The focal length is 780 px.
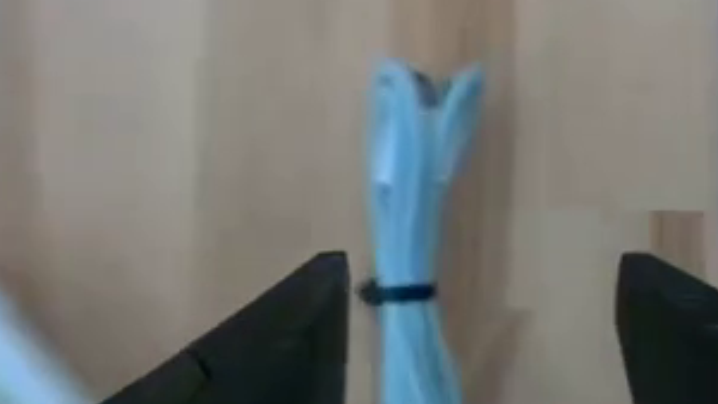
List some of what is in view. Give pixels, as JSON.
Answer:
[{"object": "bundled light-blue cable", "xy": [415, 300]}]

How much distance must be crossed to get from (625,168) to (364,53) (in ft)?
0.25

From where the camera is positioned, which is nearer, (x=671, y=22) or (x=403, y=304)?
(x=403, y=304)

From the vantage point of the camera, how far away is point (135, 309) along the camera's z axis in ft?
0.59

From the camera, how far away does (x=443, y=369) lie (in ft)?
0.58

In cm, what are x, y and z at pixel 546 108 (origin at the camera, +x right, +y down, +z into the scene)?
(4.9, -2.4, 19.8)

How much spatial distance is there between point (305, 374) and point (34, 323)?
0.379 feet

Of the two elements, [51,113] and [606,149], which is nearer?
[51,113]

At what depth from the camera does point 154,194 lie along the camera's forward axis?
18.0cm

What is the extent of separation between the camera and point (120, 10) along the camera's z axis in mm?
179

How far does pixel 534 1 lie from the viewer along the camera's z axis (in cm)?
19.8

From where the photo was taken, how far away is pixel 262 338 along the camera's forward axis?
7.9 centimetres

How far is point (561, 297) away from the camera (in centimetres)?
19.8

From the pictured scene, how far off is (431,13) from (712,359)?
0.13 metres

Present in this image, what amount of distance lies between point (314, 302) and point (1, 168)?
11.4 centimetres

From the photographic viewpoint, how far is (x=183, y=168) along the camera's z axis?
7.14 inches

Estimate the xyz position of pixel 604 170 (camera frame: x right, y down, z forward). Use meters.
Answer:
(0.065, -0.008, 0.201)
